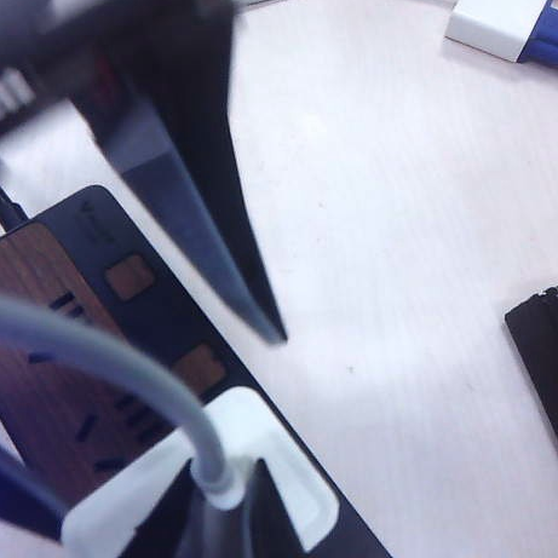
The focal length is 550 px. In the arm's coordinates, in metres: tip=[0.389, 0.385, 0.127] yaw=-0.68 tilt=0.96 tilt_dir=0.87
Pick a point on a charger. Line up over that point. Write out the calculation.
Charger: at (246, 473)
Spot straight below the gripper: (224, 479)
Offset right in the image ≈ 0.004 m
Offset up in the image ≈ 0.001 m
Image right, in the arm's axes = (cos(yaw), sin(yaw)) = (cos(-0.68), sin(-0.68)) = (0.778, -0.629)
Image up, in the arm's axes = (-sin(yaw), cos(yaw)) = (0.629, 0.778)
Move = offset right × image right + offset up × image up = 0.004 × (0.778, -0.629) + 0.001 × (0.629, 0.778) = (0.004, -0.002) m
New position = tip + move = (0.389, 0.385) + (0.004, -0.002) = (0.393, 0.383) m
Distance to move = √(0.004² + (-0.002)²) = 0.004 m
Lined up before the move (within 0.02 m)? 0.004 < 0.02, so yes
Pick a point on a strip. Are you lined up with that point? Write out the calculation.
Strip: at (63, 393)
Spot straight below the gripper: (224, 479)
Offset right in the image ≈ -0.054 m
Offset up in the image ≈ 0.026 m
Image right, in the arm's axes = (cos(yaw), sin(yaw)) = (cos(-0.68), sin(-0.68)) = (0.778, -0.629)
Image up, in the arm's axes = (-sin(yaw), cos(yaw)) = (0.629, 0.778)
Move = offset right × image right + offset up × image up = -0.054 × (0.778, -0.629) + 0.026 × (0.629, 0.778) = (-0.026, 0.054) m
New position = tip + move = (0.389, 0.385) + (-0.026, 0.054) = (0.363, 0.439) m
Distance to move = √((-0.026)² + 0.054²) = 0.060 m
Lined up (within 0.02 m)? 0.060 ≥ 0.02, so no
